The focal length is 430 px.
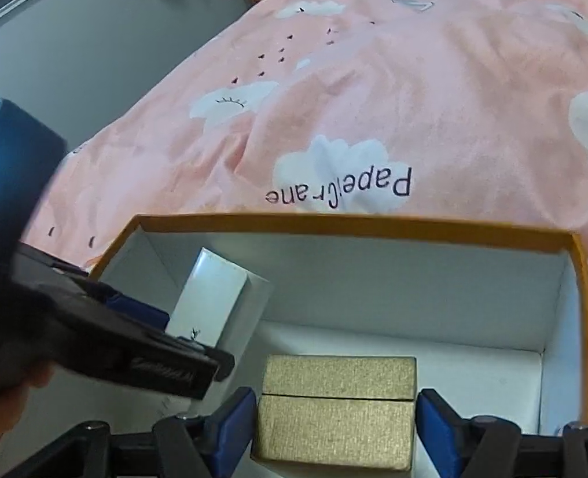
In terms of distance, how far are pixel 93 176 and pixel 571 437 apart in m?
0.61

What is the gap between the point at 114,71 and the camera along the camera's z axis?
1439 millimetres

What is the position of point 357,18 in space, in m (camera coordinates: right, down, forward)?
(0.100, -0.387, 0.685)

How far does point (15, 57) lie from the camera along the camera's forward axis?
1116mm

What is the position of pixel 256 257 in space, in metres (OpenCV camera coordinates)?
(-0.024, 0.012, 0.286)

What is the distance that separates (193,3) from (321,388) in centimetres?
190.6

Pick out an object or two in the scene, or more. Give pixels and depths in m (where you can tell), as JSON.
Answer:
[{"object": "gold box", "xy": [335, 420], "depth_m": 0.118}, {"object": "window sill", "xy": [2, 6]}]

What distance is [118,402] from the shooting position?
274 millimetres

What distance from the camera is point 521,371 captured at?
24.2cm

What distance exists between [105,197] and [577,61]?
56.0cm

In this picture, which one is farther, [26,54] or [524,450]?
[26,54]

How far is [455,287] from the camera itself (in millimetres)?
238

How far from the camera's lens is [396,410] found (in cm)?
11.6

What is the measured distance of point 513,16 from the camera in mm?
407

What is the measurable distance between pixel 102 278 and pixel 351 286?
0.17 meters

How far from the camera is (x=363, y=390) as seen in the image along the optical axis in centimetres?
12.2

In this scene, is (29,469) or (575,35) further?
(575,35)

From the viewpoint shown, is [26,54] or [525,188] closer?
[525,188]
